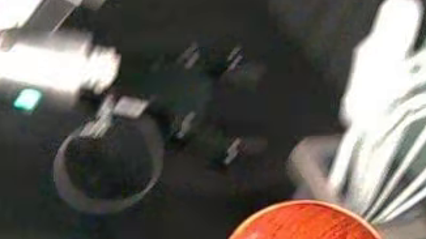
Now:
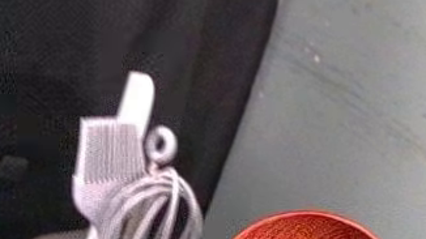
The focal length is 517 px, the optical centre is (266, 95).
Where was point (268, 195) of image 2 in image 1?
out of view
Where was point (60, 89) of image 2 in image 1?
[257, 4]
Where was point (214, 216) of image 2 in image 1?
hidden
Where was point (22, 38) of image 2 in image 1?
out of view
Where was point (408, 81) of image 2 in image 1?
out of view
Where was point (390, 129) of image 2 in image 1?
out of view
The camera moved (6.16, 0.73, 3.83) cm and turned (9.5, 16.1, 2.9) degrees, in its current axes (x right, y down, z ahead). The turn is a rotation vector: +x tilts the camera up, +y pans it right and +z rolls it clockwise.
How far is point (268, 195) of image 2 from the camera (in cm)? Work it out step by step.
In image 1: out of view, so can't triangulate
Depth ≈ 95.1 cm
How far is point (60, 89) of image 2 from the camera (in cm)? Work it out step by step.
In image 1: (257, 4)
Lens distortion: small
Without the rotation = (257, 4) rotated by (-9.5, -16.1, -2.9) degrees = (105, 93)
Disparity in x = 105 - 60 = 45 px
Pixels from centre = 105 - 266 = -161 px
Depth = (focal length × move right - pixels from centre × move ahead) / disparity = (517 × 6.16 - (-161) × 3.83) / 45 = (3184.72 - (-616.63)) / 45 = 3801.35 / 45 = 84.5 cm
